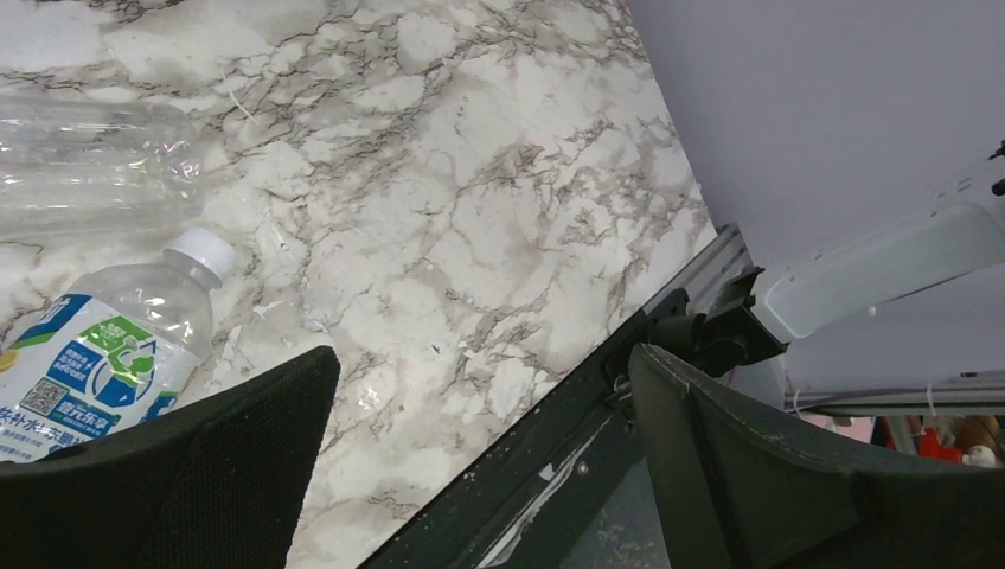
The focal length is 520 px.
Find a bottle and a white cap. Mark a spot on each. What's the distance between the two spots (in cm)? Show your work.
Bottle: pixel (98, 159), depth ≈ 27.9 cm
White cap: pixel (197, 243), depth ≈ 26.3 cm
Gap in the image plane ≈ 8.0 cm
Depth gap = 27.9 - 26.3 = 1.6 cm
Straight-line distance = √(gap in the image plane² + depth gap²) = √(8.0² + 1.6²) = 8.2 cm
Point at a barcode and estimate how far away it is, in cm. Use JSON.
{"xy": [46, 394], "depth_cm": 20.2}
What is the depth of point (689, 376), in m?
0.11
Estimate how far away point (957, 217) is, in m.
0.34
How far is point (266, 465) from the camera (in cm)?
10.5
